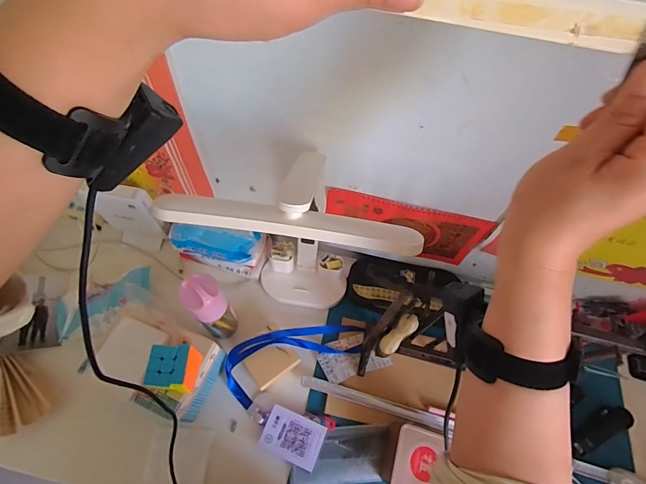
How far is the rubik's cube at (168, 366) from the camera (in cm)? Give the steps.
Opposite edges: (145, 369), (199, 368)
True span ≈ 7.8 cm
Span in the image = sqrt((199 - 145)^2 + (369 - 368)^2) = 54 px
Focal length ≈ 350 px
Distance from the camera = focal length * true span / span in the image = 350 * 7.8 / 54 = 50.6 cm
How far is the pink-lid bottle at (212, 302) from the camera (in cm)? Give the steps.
Opposite edges: (184, 278), (235, 331)
True span ≈ 12.2 cm
Span in the image = sqrt((235 - 184)^2 + (331 - 278)^2) = 74 px
Distance from the camera = focal length * true span / span in the image = 350 * 12.2 / 74 = 57.7 cm
